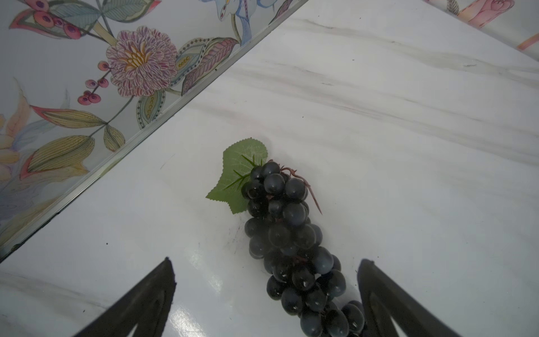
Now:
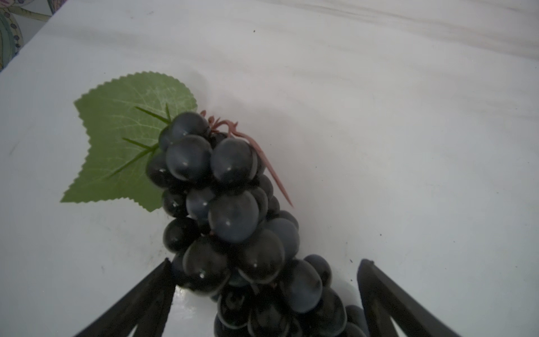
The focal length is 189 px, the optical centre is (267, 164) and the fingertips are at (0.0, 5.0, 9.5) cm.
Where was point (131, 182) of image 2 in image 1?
[230, 194]
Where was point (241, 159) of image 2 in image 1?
[300, 188]
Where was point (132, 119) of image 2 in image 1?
[238, 161]
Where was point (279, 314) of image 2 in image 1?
[309, 273]
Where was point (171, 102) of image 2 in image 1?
[256, 153]
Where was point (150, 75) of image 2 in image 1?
[250, 140]
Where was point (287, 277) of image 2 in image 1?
[315, 253]
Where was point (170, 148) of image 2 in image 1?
[267, 178]
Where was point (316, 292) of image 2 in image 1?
[330, 262]
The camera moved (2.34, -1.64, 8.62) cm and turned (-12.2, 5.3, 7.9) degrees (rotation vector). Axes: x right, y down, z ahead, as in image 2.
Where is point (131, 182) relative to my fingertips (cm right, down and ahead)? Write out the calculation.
Same point in image 1: (230, 194)
Lens distortion: small
With the camera's turn undone = (230, 194) rotated by (12.2, -5.3, -7.9) degrees = (214, 160)
Parallax in x = 214 - 131 = 83 px
Pixels from centre = 214 - 267 = -53 px
Depth = (focal length * move right - pixels from centre * move ahead) / parallax = (189 * 2.34 - (-53) * 8.62) / 83 = (442.26 - (-456.86)) / 83 = 899.12 / 83 = 10.8 cm
Right of the camera = (x - centre x) * depth / focal length = (131 - 267) * 10.8 / 189 = -7.8 cm
Down from the camera = (y - centre y) * depth / focal length = (182 - 164) * 10.8 / 189 = 1.0 cm
Offset = (right, down, depth) - fingertips = (-7.8, 1.0, 10.8) - (0.0, 5.0, 9.5) = (-7.8, -4.0, 1.3) cm
Between the fingers? no
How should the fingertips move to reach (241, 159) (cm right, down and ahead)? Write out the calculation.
Same point in image 1: (300, 188)
Lens distortion: small
With the camera's turn undone = (300, 188) rotated by (12.2, -5.3, -7.9) degrees = (282, 144)
Parallax in x = 282 - 241 = 41 px
Pixels from centre = 282 - 267 = 15 px
Depth = (focal length * move right - pixels from centre * move ahead) / parallax = (189 * 2.34 - 15 * 8.62) / 41 = (442.26 - 129.3) / 41 = 312.96 / 41 = 7.6 cm
Right of the camera = (x - centre x) * depth / focal length = (241 - 267) * 7.6 / 189 = -1.0 cm
Down from the camera = (y - centre y) * depth / focal length = (159 - 164) * 7.6 / 189 = -0.2 cm
Offset = (right, down, depth) - fingertips = (-1.0, -0.2, 7.6) - (0.0, 5.0, 9.5) = (-1.0, -5.2, -1.9) cm
Between the fingers? no
